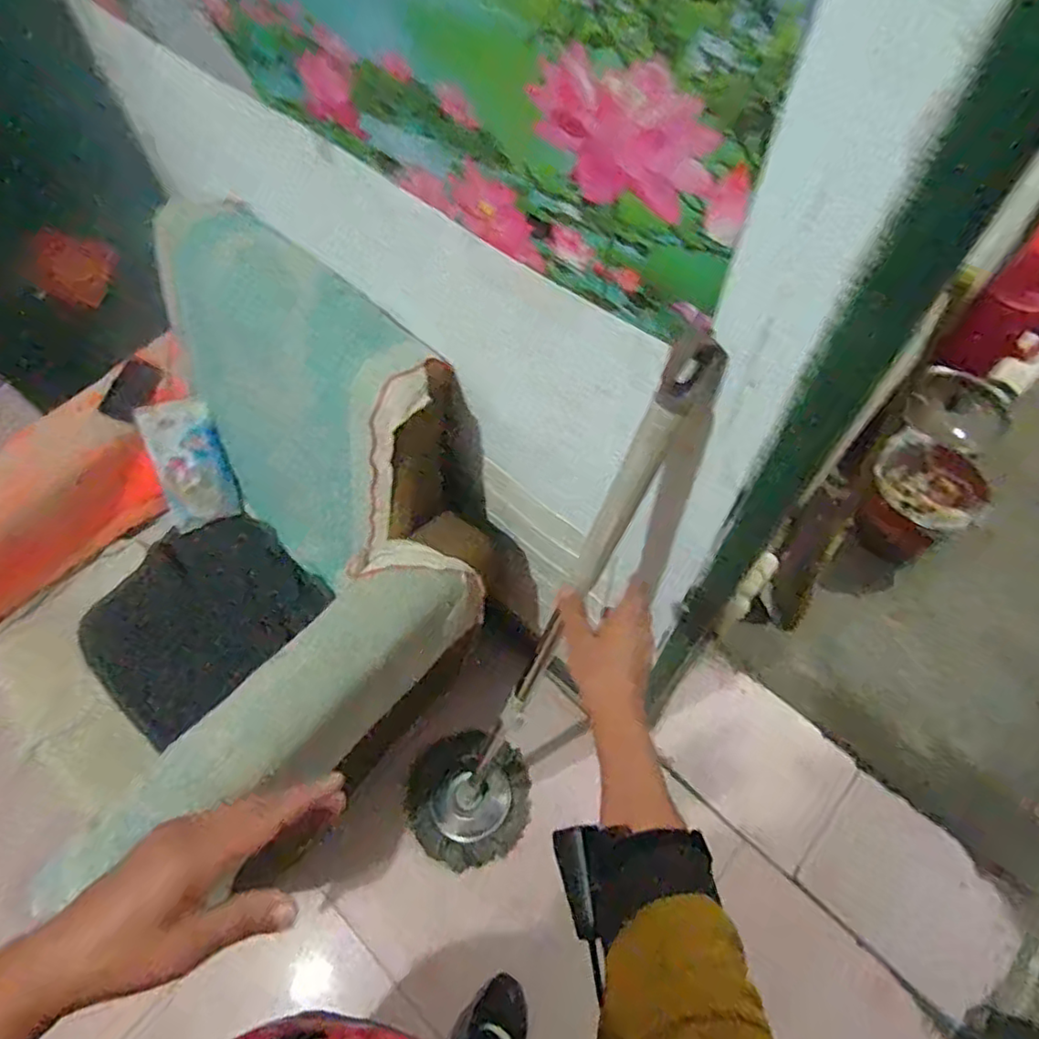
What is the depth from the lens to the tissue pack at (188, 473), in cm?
107.4
